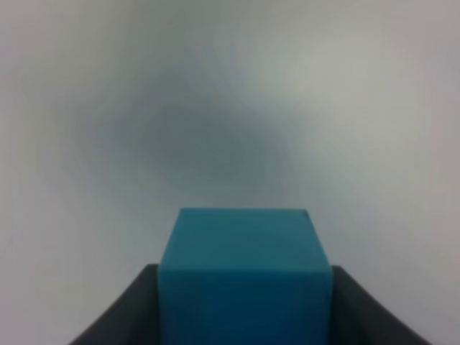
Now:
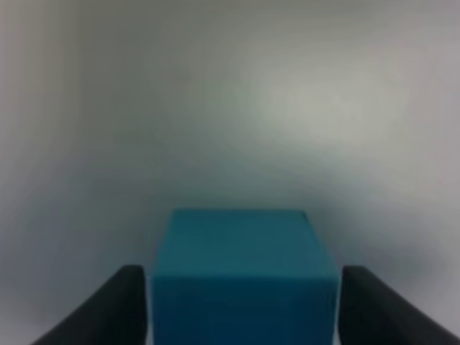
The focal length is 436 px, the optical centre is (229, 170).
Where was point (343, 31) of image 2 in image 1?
out of view
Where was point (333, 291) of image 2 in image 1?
on the gripper
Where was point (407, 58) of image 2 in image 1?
out of view
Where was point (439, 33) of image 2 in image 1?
out of view
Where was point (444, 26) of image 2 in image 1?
out of view
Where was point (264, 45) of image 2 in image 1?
out of view
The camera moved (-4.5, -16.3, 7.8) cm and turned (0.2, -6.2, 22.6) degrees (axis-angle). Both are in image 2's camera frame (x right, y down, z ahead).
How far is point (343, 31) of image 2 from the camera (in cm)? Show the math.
Same point in image 1: out of view, so can't triangulate
Depth by eye ≈ 12.8 cm
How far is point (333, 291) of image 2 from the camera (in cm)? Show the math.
Same point in image 1: it moves with the camera, so can't triangulate
Depth by eye ≈ 10.9 cm
